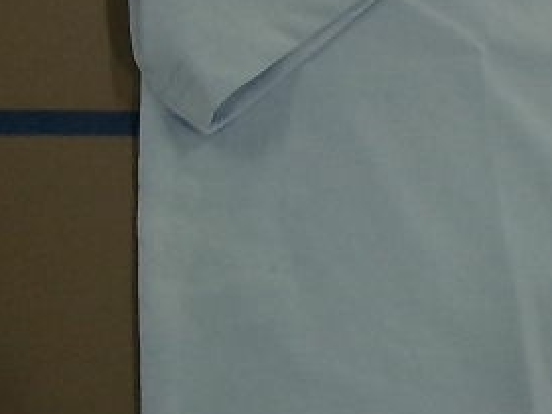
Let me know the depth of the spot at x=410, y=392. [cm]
33 cm.

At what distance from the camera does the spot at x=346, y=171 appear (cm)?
35 cm.

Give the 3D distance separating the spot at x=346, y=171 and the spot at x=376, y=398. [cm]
8 cm.

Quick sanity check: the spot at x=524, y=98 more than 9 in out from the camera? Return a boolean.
True

